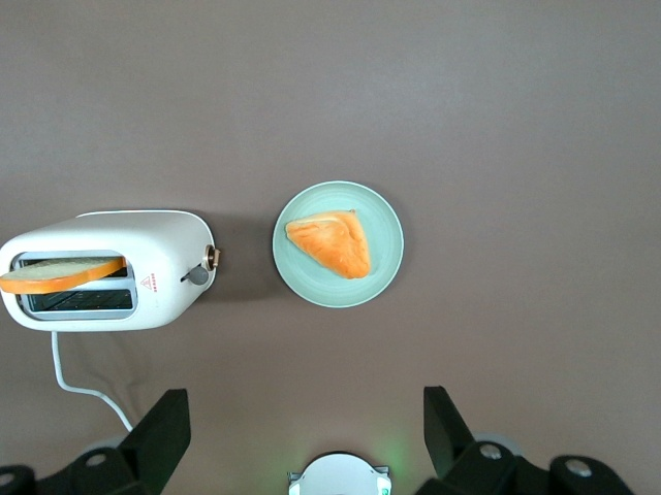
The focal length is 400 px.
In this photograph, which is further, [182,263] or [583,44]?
[583,44]

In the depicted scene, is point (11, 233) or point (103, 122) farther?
point (11, 233)

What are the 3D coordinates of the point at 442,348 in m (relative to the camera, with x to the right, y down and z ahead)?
(0.182, 0.170, 0.675)

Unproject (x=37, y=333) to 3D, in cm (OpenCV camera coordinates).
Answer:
(-50.3, 14.5, 66.7)

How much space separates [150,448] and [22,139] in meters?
0.675

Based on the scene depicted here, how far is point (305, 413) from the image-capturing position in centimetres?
70.5

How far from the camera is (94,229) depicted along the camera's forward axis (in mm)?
482

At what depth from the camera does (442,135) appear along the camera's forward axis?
1.943 ft

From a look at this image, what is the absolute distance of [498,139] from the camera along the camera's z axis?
594 millimetres

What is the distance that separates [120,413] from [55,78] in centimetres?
54.4

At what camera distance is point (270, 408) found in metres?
0.703

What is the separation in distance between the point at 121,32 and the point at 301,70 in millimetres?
259

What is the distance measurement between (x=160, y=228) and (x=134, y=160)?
167 mm

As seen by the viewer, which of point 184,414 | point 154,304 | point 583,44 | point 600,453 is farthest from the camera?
point 600,453

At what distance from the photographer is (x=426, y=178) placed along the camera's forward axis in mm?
607

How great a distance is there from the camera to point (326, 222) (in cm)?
58.6

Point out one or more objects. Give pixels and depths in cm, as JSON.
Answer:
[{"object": "toaster", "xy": [170, 248], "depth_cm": 48.5}]

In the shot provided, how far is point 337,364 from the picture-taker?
68.2 centimetres
